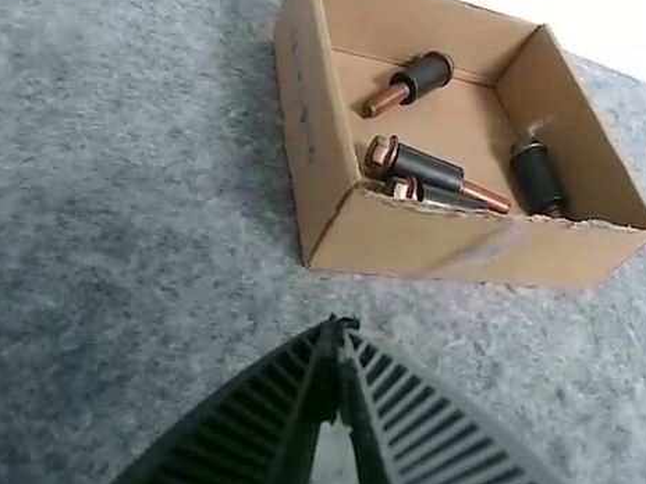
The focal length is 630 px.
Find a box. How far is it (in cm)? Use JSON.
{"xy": [350, 238], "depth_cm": 23.1}
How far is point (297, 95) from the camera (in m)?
0.272
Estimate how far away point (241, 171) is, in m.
0.263
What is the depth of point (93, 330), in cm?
19.7
